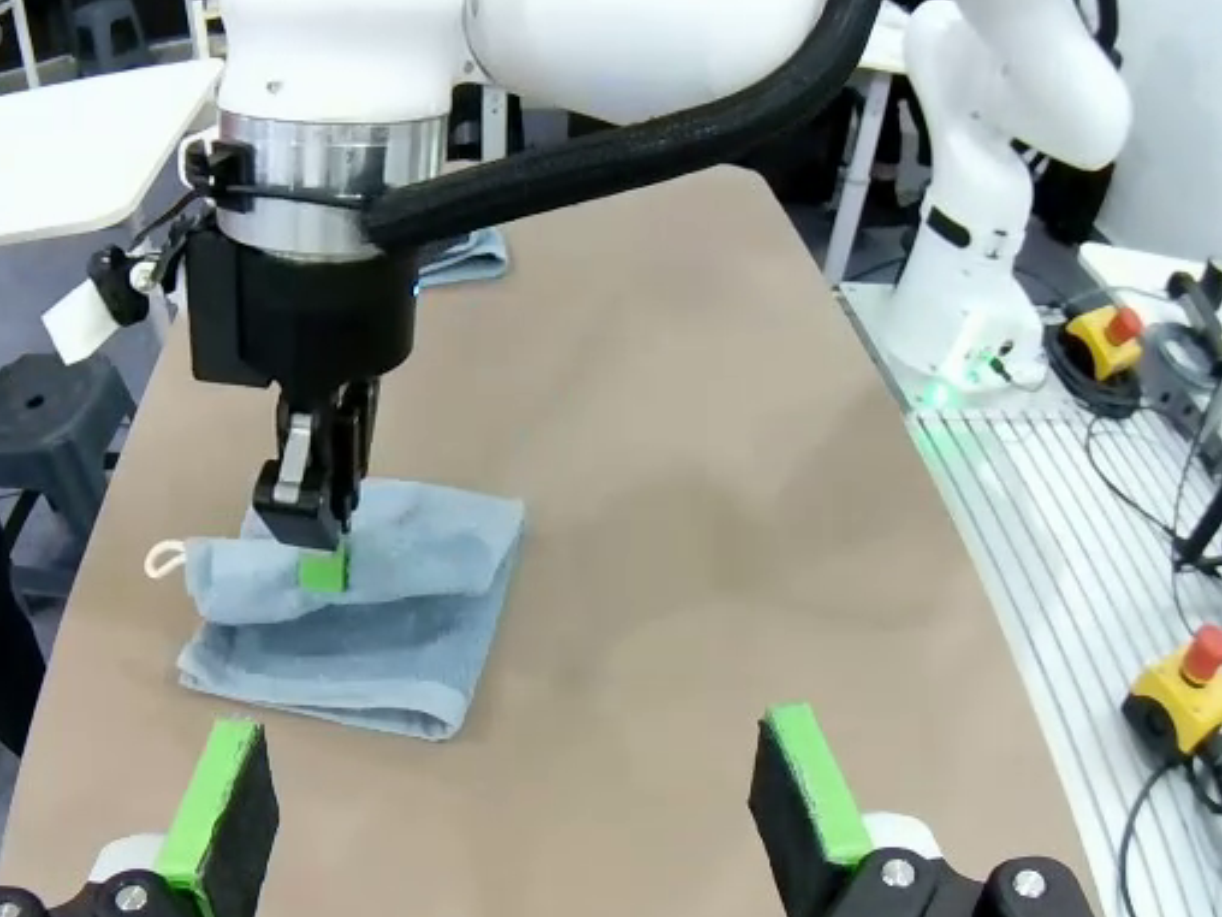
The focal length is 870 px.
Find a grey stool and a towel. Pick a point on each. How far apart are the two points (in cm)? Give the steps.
Grey stool: at (46, 419), depth ≈ 132.8 cm
Towel: at (378, 655), depth ≈ 48.8 cm
Gap in the image plane ≈ 73.8 cm
Depth gap = 132.8 − 48.8 = 84.0 cm
Total distance = √(gap in the image plane² + depth gap²) = √(73.8² + 84.0²) = 111.8 cm
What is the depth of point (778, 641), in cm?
49.8
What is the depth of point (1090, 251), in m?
1.08
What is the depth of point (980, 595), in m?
0.52
